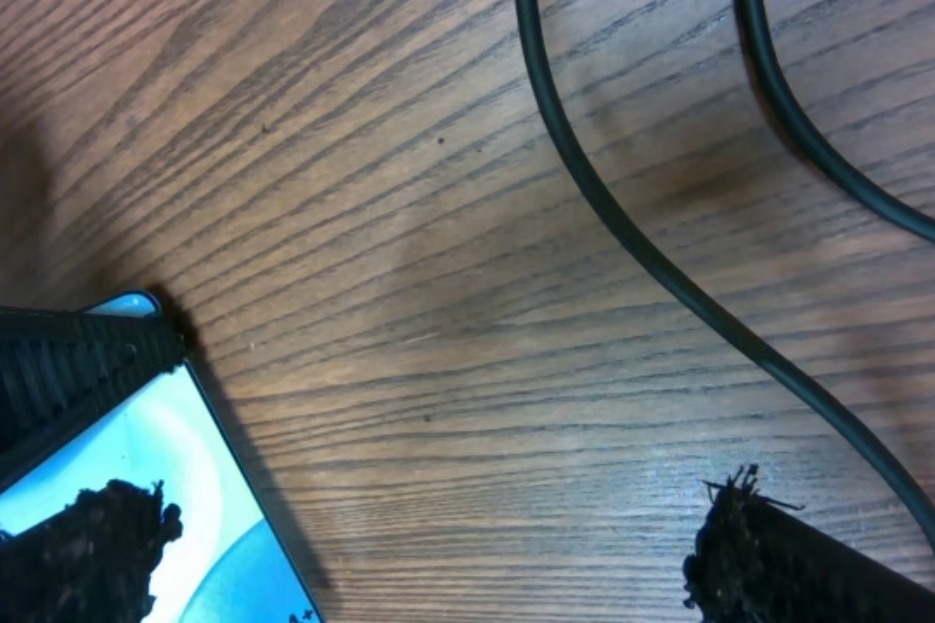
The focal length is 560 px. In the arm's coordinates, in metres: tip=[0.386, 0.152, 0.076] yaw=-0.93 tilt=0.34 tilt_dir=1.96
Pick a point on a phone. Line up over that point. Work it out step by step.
Phone: pixel (224, 578)
Going straight down, the gripper lands at: (529, 331)
Gap right in the picture ≈ -0.106 m
Gap up in the picture ≈ -0.105 m
Picture right, in the arm's axes = (cos(yaw), sin(yaw)) = (cos(-0.93), sin(-0.93)) = (0.598, -0.802)
Picture up, in the arm's axes = (-sin(yaw), cos(yaw)) = (0.802, 0.598)
Move = gap right × picture right + gap up × picture up = -0.106 × (0.598, -0.802) + (-0.105) × (0.802, 0.598) = (-0.148, 0.022) m
Goal = tip + move = (0.386, 0.152) + (-0.148, 0.022) = (0.238, 0.174) m
Distance to move = √((-0.148)² + 0.022²) = 0.150 m
Lined up to begin with (within 0.02 m)? 0.150 ≥ 0.02, so no
